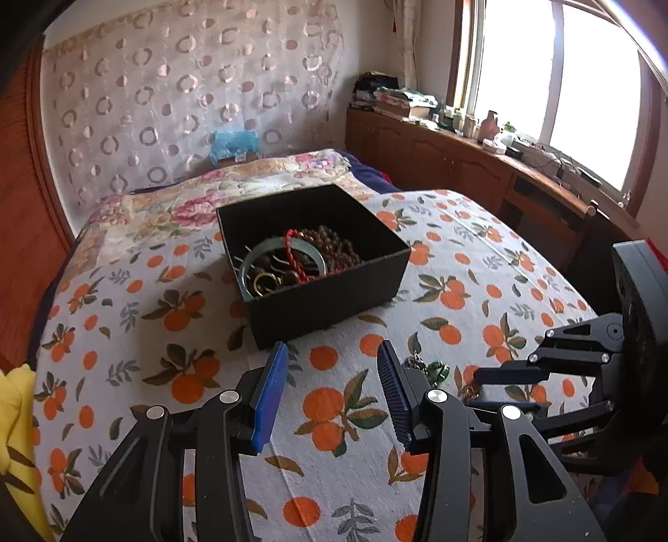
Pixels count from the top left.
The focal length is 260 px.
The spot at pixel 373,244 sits 9.0 in from the camera.
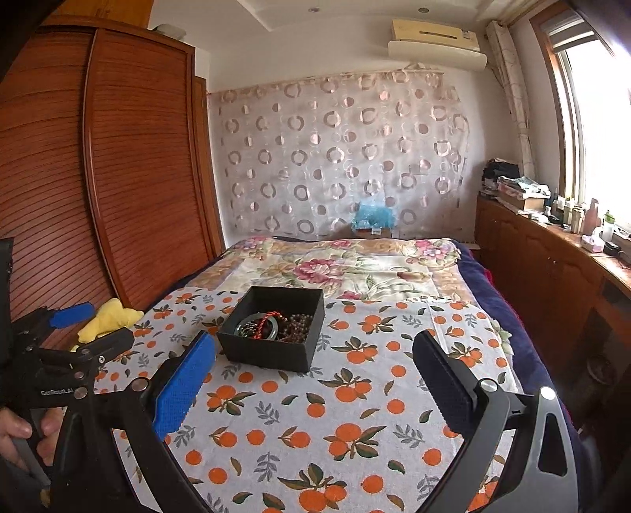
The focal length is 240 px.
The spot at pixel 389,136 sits 69.5 in from the camera.
